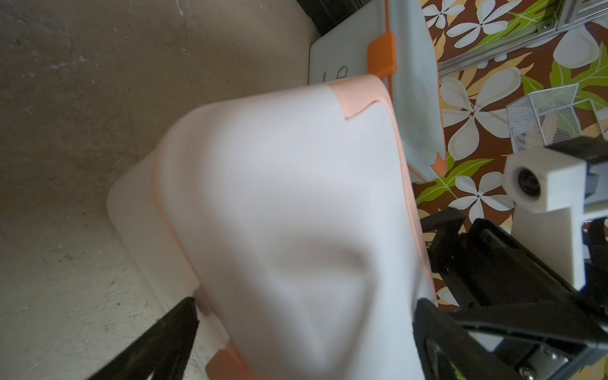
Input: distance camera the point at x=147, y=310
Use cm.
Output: Approximately 16.5 cm.
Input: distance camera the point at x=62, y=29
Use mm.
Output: It's roughly 145 mm from the lens.
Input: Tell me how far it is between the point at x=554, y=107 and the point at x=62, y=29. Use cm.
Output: It's about 88.4 cm.
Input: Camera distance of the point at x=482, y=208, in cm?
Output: Around 61.9 cm.
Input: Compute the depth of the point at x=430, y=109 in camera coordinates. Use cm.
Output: Somewhere near 25.9 cm.
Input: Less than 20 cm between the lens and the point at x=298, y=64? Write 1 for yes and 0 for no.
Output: 0
